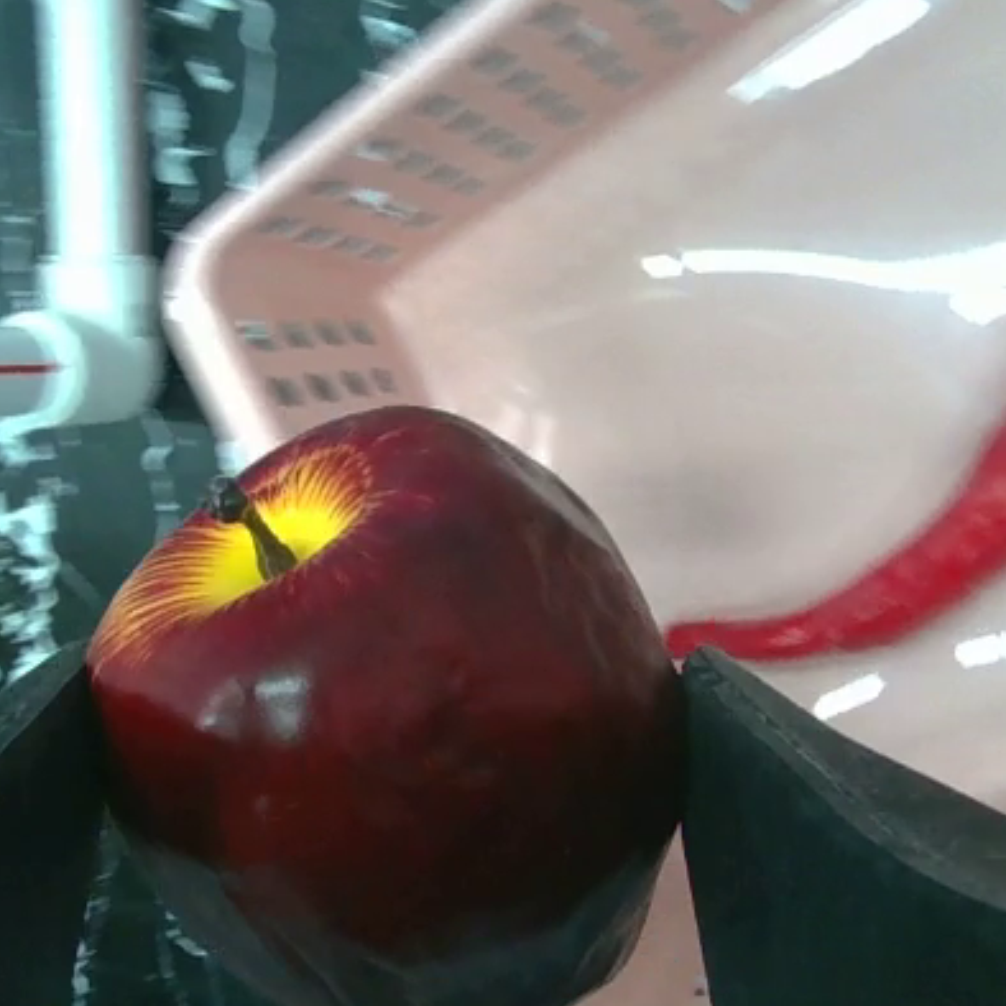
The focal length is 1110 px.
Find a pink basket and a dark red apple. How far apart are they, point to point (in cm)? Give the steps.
Pink basket: at (698, 215), depth ≈ 27.6 cm
Dark red apple: at (389, 685), depth ≈ 11.1 cm
Difference in the image plane ≈ 11.9 cm
Depth difference = 27.6 − 11.1 = 16.5 cm
Straight-line distance = √(difference in the image plane² + depth difference²) = √(11.9² + 16.5²) = 20.3 cm
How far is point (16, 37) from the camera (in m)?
0.364
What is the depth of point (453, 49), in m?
0.213
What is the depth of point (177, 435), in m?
0.357
